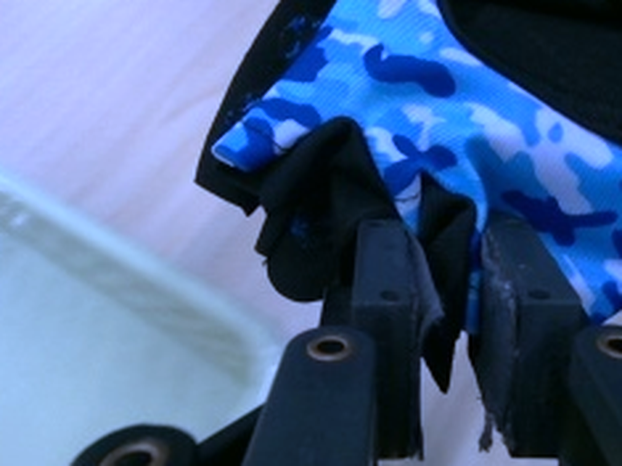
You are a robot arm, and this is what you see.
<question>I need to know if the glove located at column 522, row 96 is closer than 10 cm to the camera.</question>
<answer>Yes</answer>
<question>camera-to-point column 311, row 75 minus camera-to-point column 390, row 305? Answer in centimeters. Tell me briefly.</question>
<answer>Just about 2.3 cm.</answer>
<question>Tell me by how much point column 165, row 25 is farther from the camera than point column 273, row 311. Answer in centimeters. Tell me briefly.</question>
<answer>The gap is 10.6 cm.</answer>
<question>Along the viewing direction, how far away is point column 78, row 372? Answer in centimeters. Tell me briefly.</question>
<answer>23.7 cm.</answer>
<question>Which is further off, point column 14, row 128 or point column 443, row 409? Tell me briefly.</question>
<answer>Point column 14, row 128 is the farther one.</answer>
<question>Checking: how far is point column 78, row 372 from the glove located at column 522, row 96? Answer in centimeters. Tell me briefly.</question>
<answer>Around 20.7 cm, point to point.</answer>
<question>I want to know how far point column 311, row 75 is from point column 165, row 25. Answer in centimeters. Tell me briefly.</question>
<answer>The distance is about 27.3 cm.</answer>
